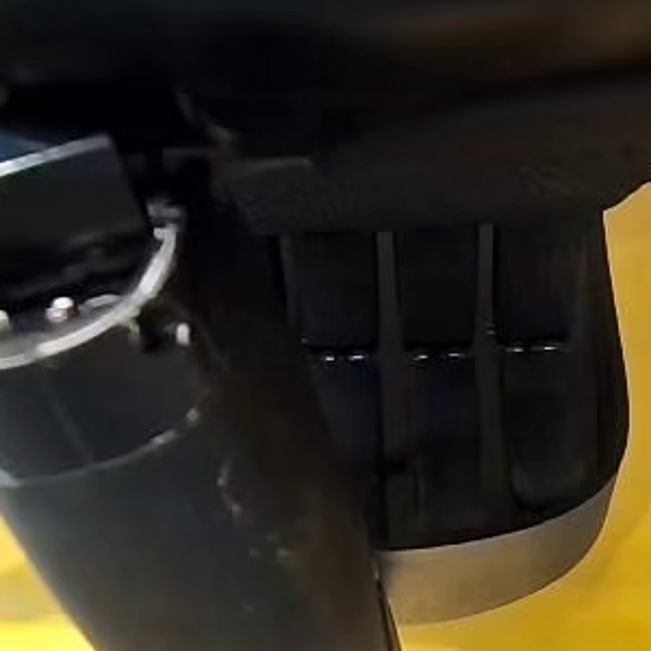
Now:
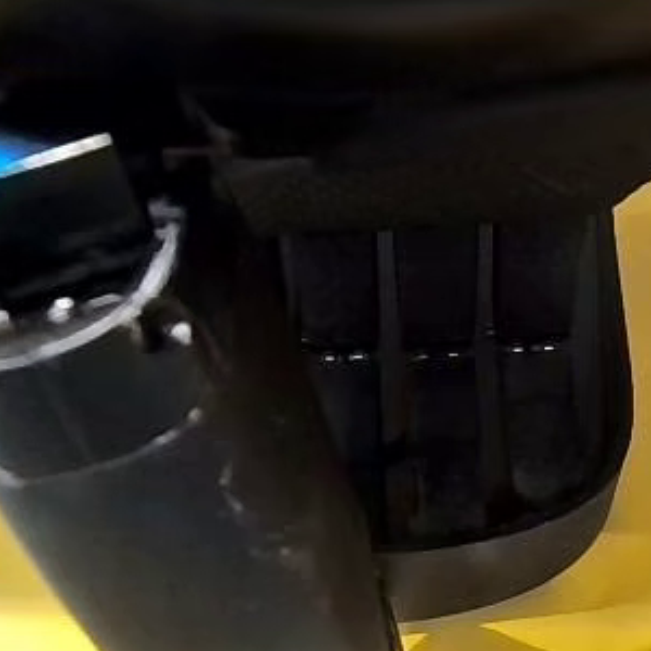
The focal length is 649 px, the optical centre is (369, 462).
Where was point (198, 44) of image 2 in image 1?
on the gripper
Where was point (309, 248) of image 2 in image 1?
on the gripper
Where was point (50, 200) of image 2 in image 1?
on the gripper
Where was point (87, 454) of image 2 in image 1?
on the gripper
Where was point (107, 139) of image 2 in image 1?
on the gripper
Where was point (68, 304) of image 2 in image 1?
on the gripper
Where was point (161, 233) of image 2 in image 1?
on the gripper
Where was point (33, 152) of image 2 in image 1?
on the gripper
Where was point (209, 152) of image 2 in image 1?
on the gripper
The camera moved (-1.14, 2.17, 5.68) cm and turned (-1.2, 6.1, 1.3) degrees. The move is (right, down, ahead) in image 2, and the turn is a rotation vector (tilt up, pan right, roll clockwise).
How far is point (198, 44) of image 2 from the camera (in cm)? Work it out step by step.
In image 1: it moves with the camera, so can't triangulate
Estimated depth ~ 4.5 cm
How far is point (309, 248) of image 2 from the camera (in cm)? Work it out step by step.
In image 1: it moves with the camera, so can't triangulate
Estimated depth ~ 8.4 cm
